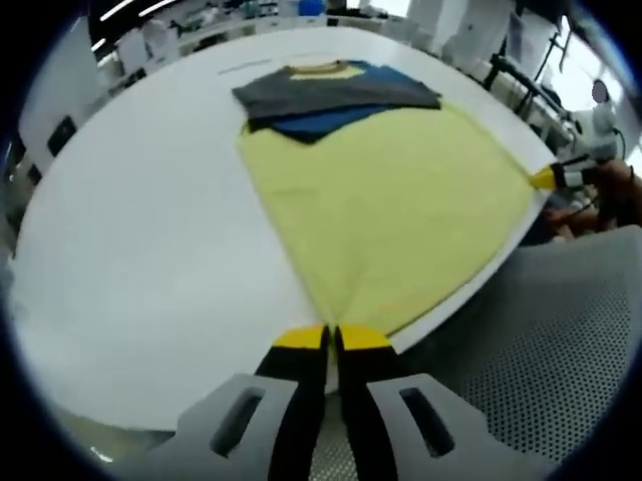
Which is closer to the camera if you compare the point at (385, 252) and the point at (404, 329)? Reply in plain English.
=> It's the point at (404, 329).
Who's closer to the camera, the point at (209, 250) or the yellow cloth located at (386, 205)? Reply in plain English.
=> The point at (209, 250) is in front.
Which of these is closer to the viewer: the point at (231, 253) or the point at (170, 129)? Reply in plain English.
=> It looks like the point at (231, 253) is nearer.
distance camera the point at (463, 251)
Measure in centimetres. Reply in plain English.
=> Estimated at 15.6 centimetres.
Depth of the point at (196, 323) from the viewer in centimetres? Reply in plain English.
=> Close to 12.2 centimetres.
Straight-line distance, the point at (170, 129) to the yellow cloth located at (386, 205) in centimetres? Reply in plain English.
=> Best guess: 32.5 centimetres.
